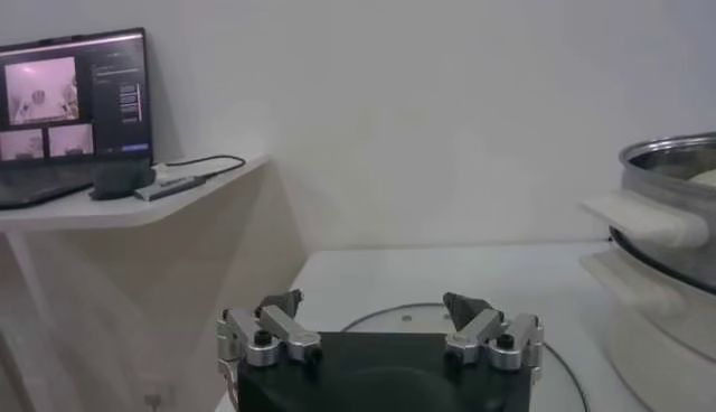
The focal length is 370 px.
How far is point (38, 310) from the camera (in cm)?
93.5
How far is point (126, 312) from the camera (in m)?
0.895
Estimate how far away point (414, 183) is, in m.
0.685
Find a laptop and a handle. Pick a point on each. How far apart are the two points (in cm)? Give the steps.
Laptop: at (75, 122), depth ≈ 70.8 cm
Handle: at (652, 298), depth ≈ 28.4 cm
Gap across the image ≈ 81.6 cm
Depth gap = 70.8 − 28.4 = 42.4 cm
Total distance = √(gap across the image² + depth gap²) = √(81.6² + 42.4²) = 92.0 cm
